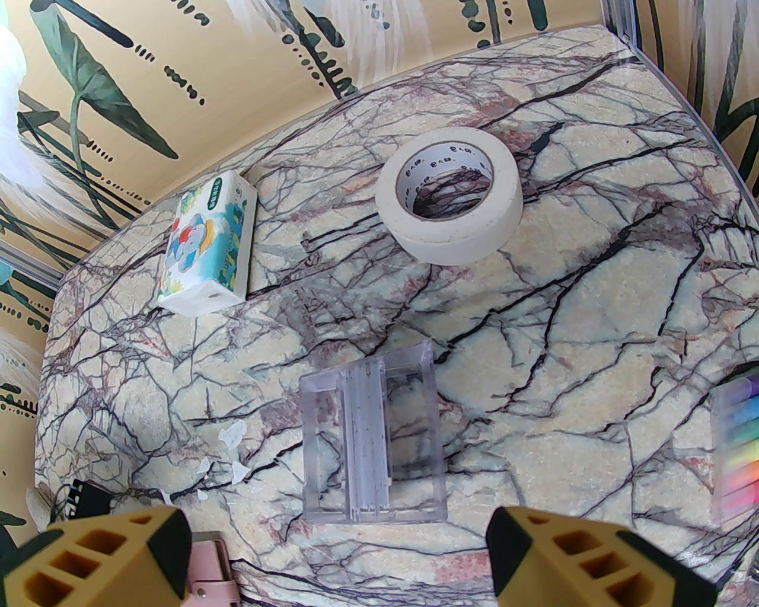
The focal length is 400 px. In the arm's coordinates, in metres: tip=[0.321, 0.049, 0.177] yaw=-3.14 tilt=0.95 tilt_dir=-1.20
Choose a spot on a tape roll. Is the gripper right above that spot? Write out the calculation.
Tape roll: at (450, 192)
Going straight down, the gripper lands at: (471, 470)
Error right in the image ~ 0.007 m (measured in the arm's xy plane; from this camera angle, the point appears left of the landing spot)
Error up in the image ~ 0.223 m
Image right, in the arm's axes = (cos(yaw), sin(yaw)) = (cos(-3.14), sin(-3.14)) = (-1.000, -0.002)
Image up, in the arm's axes = (-sin(yaw), cos(yaw)) = (0.002, -1.000)
Move = error right * image right + error up * image up = 0.007 * (-1.000, -0.002) + 0.223 * (0.002, -1.000) = (-0.007, -0.223) m
New position = tip + move = (0.321, 0.049) + (-0.007, -0.223) = (0.314, -0.174) m
Length of the move = sqrt((-0.007)**2 + (-0.223)**2) = 0.223 m
Lined up (within 0.02 m)? 0.223 >= 0.02, so no
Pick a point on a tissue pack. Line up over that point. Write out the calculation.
Tissue pack: at (204, 249)
Going straight down, the gripper lands at: (471, 470)
Error right in the image ~ -0.216 m
Error up in the image ~ 0.199 m
Image right, in the arm's axes = (cos(yaw), sin(yaw)) = (cos(-3.14), sin(-3.14)) = (-1.000, -0.002)
Image up, in the arm's axes = (-sin(yaw), cos(yaw)) = (0.002, -1.000)
Move = error right * image right + error up * image up = -0.216 * (-1.000, -0.002) + 0.199 * (0.002, -1.000) = (0.216, -0.199) m
New position = tip + move = (0.321, 0.049) + (0.216, -0.199) = (0.537, -0.150) m
Length of the move = sqrt(0.216**2 + (-0.199)**2) = 0.294 m
Lined up before moving (within 0.02 m)? 0.294 >= 0.02, so no
